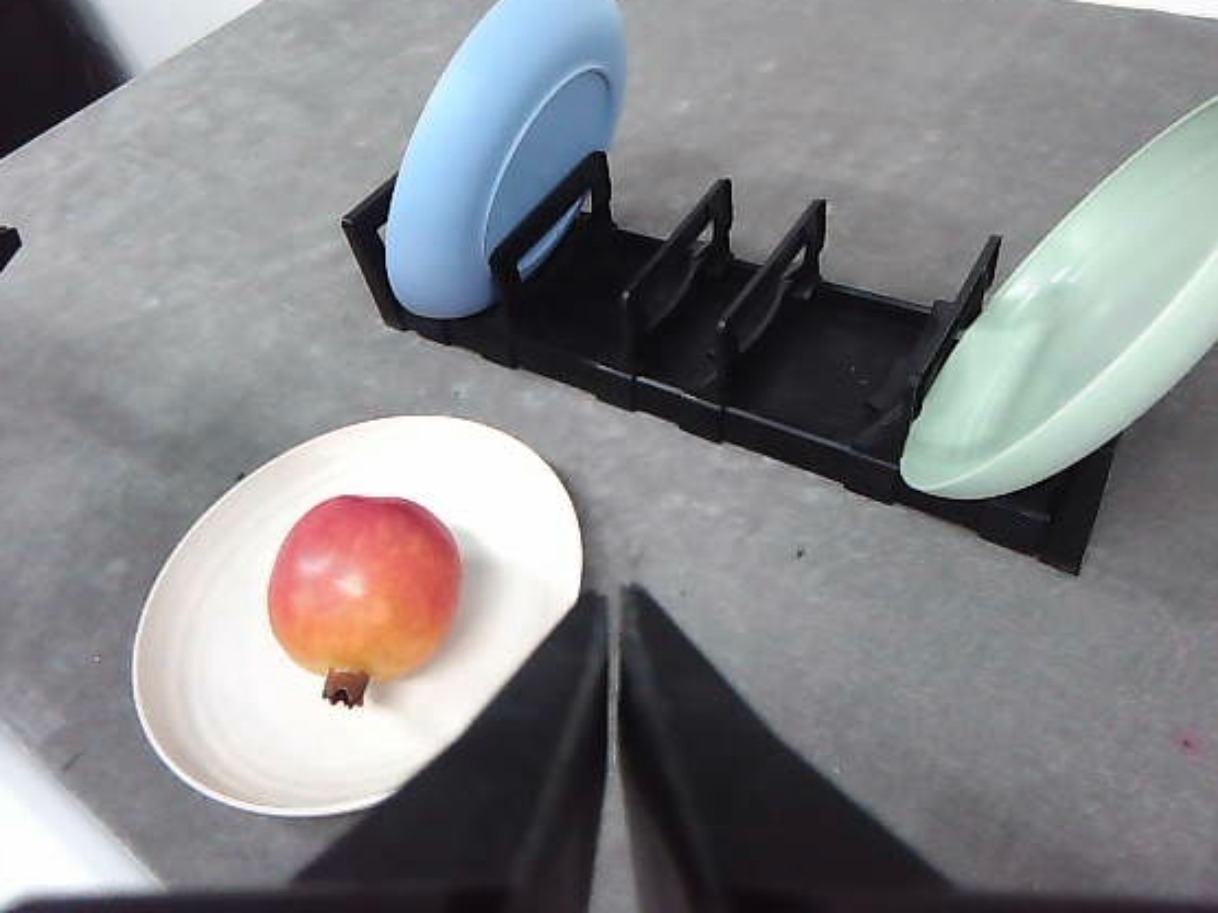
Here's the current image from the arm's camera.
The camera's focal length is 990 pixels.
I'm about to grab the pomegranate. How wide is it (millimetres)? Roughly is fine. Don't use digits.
Eighty millimetres
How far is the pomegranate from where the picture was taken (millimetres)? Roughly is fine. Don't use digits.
Three hundred eighty-seven millimetres
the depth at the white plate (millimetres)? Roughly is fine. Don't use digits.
Four hundred eighty-six millimetres
